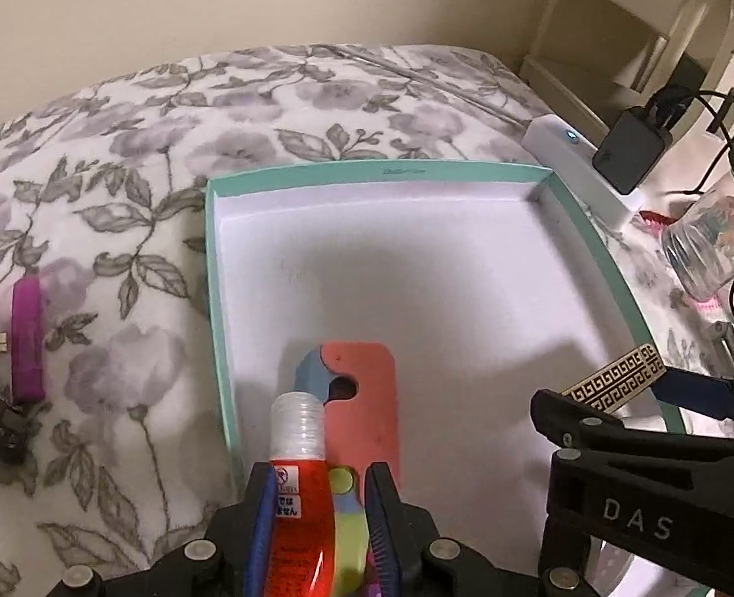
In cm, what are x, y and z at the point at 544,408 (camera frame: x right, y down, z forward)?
(7.4, 4.2, 15.0)

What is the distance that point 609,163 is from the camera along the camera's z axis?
0.27 meters

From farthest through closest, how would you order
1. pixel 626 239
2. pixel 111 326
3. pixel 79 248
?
pixel 626 239
pixel 79 248
pixel 111 326

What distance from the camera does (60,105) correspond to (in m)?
0.29

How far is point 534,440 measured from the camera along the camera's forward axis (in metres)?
0.18

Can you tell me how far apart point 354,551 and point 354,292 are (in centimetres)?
12.3

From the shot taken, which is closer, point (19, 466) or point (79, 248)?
point (19, 466)

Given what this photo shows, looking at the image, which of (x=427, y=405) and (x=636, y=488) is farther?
(x=427, y=405)

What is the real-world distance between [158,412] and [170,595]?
0.12m

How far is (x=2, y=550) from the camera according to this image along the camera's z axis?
0.335 ft

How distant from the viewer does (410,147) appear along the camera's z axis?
0.944 feet

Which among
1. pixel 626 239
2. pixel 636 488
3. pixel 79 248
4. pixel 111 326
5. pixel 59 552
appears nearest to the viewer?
pixel 636 488

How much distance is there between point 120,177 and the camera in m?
0.23

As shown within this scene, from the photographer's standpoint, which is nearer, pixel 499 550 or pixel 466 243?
pixel 499 550

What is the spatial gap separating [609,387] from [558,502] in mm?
88

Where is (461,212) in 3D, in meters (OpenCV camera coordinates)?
(0.061, -0.056, 0.252)

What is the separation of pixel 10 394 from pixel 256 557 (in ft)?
0.59

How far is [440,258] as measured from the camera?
0.745ft

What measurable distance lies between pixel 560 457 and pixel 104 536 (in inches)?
6.97

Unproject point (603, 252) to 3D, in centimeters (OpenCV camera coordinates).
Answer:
(15.1, -3.6, 22.7)

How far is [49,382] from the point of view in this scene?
0.506ft

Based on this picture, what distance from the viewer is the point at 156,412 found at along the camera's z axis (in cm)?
15.8

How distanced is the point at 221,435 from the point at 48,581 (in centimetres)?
11.4
